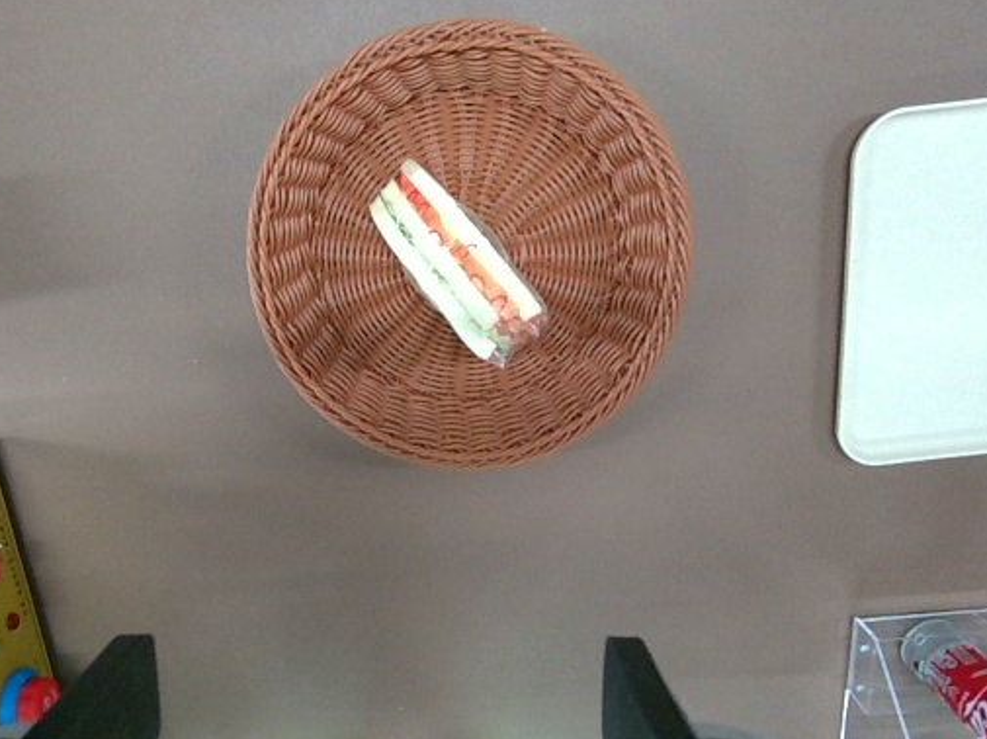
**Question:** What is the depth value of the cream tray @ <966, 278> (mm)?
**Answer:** 559 mm

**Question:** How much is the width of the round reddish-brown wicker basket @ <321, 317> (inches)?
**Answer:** 11.4 in

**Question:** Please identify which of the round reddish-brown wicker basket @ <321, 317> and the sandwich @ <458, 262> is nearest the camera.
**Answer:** the sandwich

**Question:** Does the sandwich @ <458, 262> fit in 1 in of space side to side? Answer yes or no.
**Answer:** no

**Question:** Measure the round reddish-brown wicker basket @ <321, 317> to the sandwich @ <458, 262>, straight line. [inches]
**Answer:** 5.2 in

